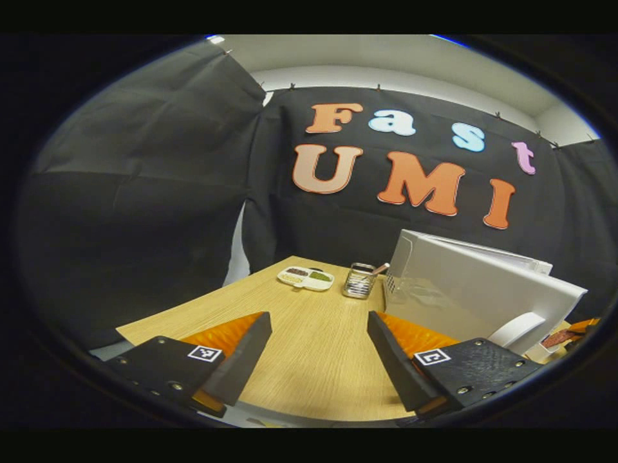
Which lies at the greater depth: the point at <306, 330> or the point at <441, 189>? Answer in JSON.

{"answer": "point at <441, 189>"}

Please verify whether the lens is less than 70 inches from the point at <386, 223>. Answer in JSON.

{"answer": true}

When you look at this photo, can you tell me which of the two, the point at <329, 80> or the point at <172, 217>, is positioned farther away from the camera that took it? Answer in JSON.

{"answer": "point at <329, 80>"}

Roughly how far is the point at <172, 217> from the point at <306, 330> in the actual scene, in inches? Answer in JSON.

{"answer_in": 27.9}

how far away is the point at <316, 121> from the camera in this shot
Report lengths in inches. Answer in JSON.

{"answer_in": 36.2}

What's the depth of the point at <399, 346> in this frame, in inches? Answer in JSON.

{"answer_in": 3.6}

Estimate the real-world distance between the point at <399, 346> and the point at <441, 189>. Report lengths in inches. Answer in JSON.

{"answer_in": 34.7}

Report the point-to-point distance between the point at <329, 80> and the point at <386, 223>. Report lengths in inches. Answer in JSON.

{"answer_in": 41.2}

